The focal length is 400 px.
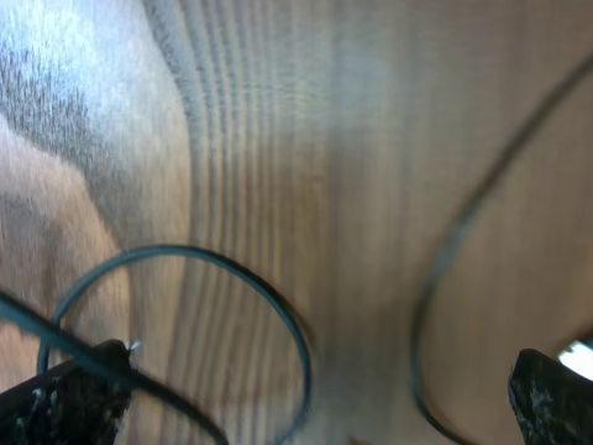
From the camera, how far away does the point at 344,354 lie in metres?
0.183

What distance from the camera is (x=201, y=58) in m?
0.157

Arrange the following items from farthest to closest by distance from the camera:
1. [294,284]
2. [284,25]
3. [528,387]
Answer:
1. [294,284]
2. [284,25]
3. [528,387]

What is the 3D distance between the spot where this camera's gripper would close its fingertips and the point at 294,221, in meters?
0.083

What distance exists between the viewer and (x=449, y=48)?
0.154 m

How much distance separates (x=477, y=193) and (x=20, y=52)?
18.9 cm

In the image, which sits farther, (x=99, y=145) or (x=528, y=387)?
(x=99, y=145)

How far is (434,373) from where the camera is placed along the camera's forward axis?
18.4 centimetres

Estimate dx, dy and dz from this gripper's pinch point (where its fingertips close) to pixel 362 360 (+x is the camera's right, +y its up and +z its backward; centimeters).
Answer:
(2.4, -3.0, -8.8)

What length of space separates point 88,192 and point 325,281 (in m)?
0.105

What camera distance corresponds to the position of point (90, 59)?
159 mm

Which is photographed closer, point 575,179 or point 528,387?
point 528,387

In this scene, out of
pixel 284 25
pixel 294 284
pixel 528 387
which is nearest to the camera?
pixel 528 387

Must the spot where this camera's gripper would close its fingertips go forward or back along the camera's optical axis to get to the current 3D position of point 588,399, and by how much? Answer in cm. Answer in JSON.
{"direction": "back", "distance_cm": 2.9}

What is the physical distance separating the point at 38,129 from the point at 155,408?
5.16 inches

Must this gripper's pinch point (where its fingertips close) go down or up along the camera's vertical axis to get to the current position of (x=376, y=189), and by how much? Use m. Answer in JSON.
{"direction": "up", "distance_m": 0.048}

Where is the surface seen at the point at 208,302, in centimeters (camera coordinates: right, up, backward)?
(-3.8, -3.5, -17.8)

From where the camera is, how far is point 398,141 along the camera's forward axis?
0.530 ft

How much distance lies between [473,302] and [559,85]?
0.098 m

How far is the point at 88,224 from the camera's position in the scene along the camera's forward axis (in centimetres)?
17.2

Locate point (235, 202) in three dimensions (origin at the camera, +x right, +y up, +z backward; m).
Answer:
(-0.025, 0.008, -0.169)

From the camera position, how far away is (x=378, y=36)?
15.3 centimetres

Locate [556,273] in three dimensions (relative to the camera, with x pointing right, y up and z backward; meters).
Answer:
(0.118, -0.023, -0.172)

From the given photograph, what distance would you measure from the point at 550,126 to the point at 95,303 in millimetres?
208

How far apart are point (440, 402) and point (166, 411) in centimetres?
13.0

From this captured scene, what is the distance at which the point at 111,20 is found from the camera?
0.155 m
